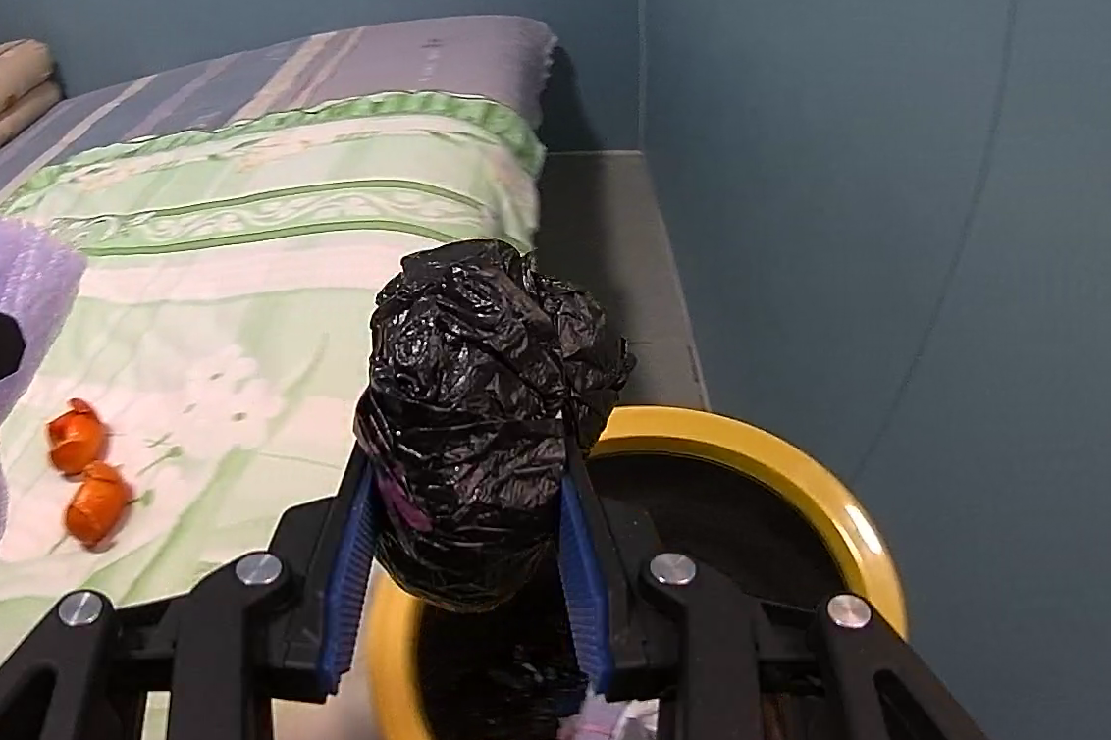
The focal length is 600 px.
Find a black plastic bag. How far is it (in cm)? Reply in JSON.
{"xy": [492, 359], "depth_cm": 10.7}
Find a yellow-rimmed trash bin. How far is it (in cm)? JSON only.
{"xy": [737, 497], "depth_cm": 32.7}
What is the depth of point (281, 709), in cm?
25.7
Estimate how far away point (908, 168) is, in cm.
34.4
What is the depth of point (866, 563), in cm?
24.3
